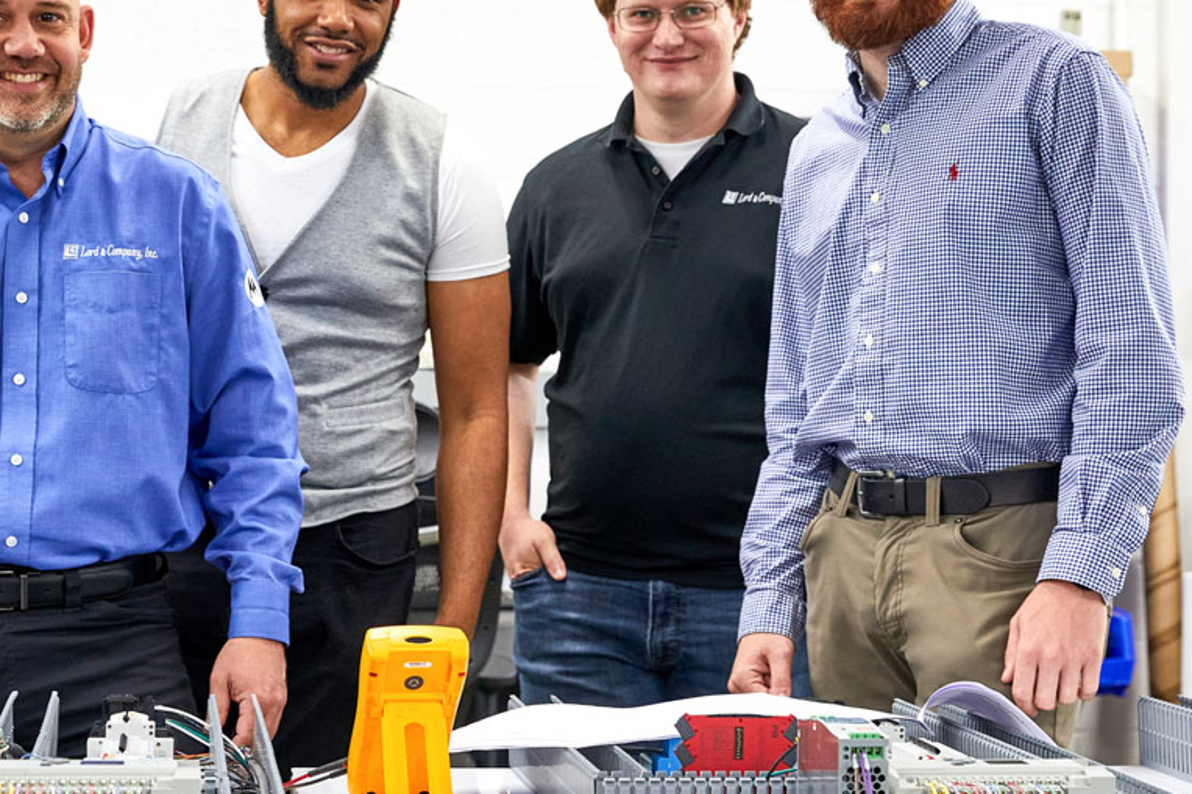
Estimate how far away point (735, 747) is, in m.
1.396
